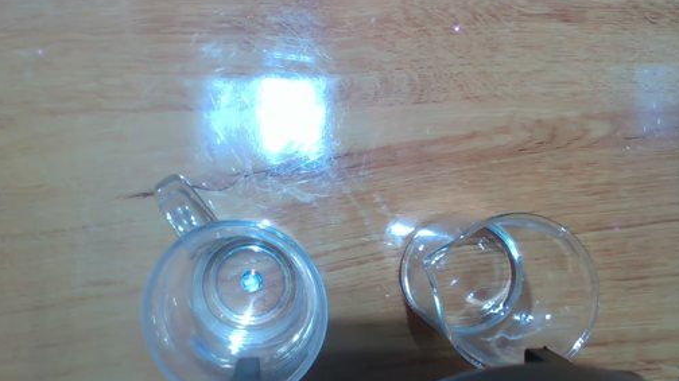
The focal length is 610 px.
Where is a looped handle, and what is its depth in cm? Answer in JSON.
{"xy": [187, 213], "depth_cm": 42.5}
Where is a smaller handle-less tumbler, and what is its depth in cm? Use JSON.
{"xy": [496, 273], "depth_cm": 42.4}
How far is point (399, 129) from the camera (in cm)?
42.4
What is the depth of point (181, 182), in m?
0.425
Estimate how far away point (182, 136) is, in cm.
42.6
